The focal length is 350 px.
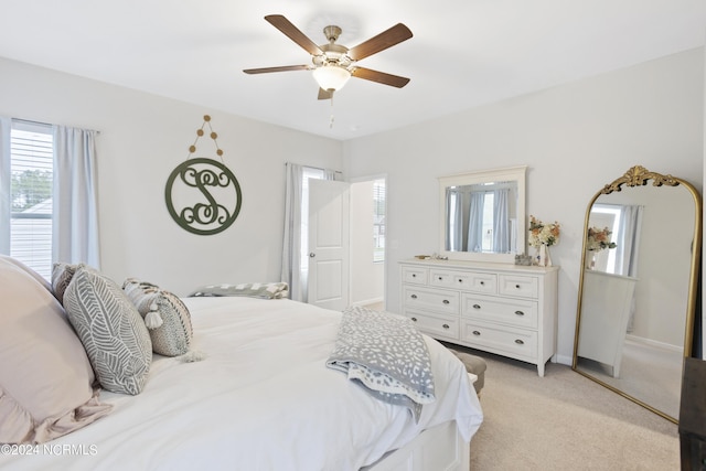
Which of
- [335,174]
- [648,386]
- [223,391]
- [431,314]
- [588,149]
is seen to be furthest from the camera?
[335,174]

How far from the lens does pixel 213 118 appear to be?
403 cm

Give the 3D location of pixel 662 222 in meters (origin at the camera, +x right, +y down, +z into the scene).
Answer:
(2.30, -0.10, 2.61)

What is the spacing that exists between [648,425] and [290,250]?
3800 millimetres

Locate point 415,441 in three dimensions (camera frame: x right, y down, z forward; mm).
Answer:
(254, 841, 1434)

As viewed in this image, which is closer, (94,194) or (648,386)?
(648,386)

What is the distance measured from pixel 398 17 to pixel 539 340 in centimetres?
279

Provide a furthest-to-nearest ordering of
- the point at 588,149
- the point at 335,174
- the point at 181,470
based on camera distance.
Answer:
the point at 335,174, the point at 588,149, the point at 181,470

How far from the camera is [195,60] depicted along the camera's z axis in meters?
2.87

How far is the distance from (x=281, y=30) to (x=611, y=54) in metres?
2.57

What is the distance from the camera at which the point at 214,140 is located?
4055 millimetres

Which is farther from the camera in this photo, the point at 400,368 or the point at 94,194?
the point at 94,194

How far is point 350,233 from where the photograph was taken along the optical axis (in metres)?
5.33

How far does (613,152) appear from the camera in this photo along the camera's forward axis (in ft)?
10.0

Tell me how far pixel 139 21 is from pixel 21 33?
95cm

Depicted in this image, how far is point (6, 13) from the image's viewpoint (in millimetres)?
2277

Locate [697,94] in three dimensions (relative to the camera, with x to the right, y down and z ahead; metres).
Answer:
(2.61, -1.07, 2.66)

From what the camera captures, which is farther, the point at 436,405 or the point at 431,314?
the point at 431,314

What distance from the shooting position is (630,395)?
2.65 m

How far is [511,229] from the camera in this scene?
366 cm

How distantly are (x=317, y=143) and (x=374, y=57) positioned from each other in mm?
2402

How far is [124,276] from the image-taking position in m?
3.44

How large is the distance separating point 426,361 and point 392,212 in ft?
11.5
